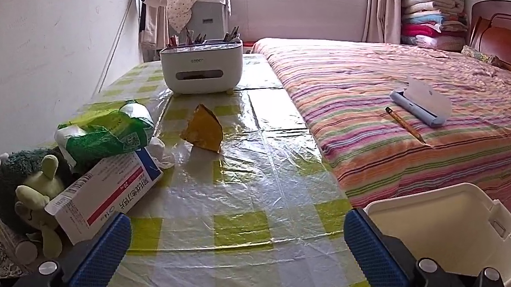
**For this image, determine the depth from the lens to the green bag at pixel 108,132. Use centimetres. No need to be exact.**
27 centimetres

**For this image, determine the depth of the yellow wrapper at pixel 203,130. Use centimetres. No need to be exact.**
40 centimetres

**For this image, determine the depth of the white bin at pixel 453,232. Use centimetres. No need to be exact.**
28 centimetres

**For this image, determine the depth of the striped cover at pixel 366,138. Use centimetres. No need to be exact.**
41 centimetres

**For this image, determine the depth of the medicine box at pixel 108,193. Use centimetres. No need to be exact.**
25 centimetres

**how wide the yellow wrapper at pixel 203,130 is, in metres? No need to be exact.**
0.06 metres

